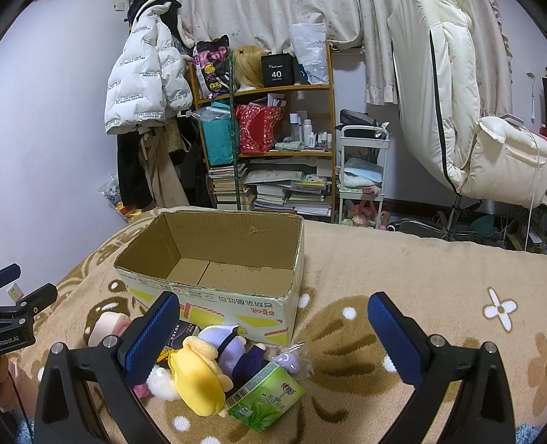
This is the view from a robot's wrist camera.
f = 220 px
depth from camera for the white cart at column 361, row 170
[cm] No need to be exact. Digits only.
91
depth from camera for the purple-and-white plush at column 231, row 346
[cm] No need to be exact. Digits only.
22
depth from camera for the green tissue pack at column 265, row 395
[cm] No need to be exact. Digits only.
17
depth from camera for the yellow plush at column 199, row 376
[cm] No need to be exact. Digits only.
16
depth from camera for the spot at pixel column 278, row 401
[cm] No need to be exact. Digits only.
17
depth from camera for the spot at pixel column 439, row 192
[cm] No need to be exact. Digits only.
112
